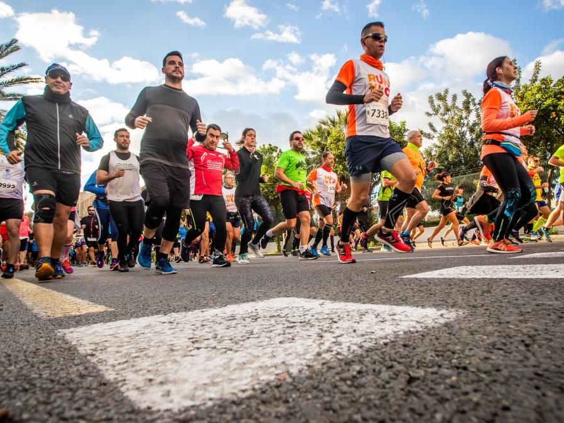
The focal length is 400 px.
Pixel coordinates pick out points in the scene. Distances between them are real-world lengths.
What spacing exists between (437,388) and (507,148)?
4563 mm

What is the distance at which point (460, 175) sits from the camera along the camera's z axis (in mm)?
16079

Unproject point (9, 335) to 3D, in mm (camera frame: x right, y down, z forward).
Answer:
(-904, 409, 1309)

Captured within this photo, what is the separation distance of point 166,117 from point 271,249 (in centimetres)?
2424

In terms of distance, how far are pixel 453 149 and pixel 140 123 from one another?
104 feet

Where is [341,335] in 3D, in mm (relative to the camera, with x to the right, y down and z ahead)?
(151, 316, 1013)

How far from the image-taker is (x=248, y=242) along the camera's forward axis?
8144 mm

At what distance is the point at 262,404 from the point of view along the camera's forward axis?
25.1 inches

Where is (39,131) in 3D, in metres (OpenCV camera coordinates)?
(-2.74, -0.91, 4.46)

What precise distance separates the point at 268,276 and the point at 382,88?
8.43ft

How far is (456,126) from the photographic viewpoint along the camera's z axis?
32.3m

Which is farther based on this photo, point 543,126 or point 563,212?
point 543,126

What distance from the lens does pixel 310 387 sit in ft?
2.28

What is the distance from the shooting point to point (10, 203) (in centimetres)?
598

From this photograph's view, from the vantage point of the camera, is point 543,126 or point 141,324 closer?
point 141,324

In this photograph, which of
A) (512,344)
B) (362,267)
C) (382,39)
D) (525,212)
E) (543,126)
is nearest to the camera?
(512,344)

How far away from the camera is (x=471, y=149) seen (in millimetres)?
31538

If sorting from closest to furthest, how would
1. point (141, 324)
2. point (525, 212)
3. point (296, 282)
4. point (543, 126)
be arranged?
point (141, 324) → point (296, 282) → point (525, 212) → point (543, 126)

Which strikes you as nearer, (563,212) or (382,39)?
(382,39)

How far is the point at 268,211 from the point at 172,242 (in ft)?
10.0

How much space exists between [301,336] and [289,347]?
10cm

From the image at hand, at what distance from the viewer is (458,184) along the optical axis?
1577 cm

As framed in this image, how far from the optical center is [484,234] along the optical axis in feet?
28.2
